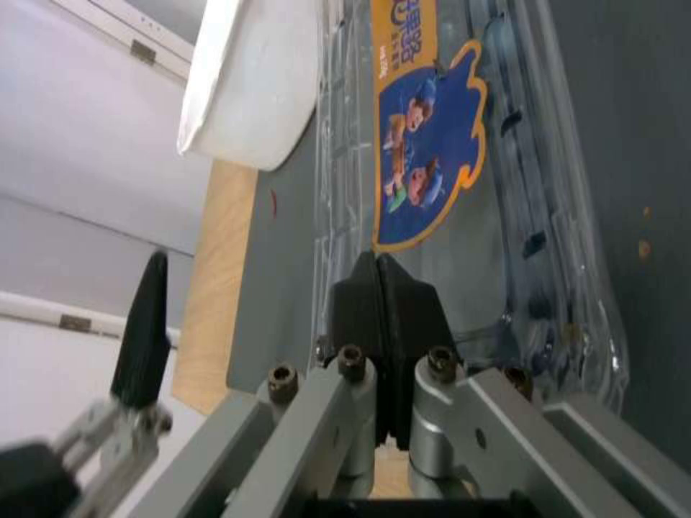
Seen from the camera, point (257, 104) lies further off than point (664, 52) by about 182 mm.
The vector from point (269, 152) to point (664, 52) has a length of 287 mm.
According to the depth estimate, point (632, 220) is 105 mm from the camera.
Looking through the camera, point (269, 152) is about 334 mm away.
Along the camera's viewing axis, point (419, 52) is 155 mm out.
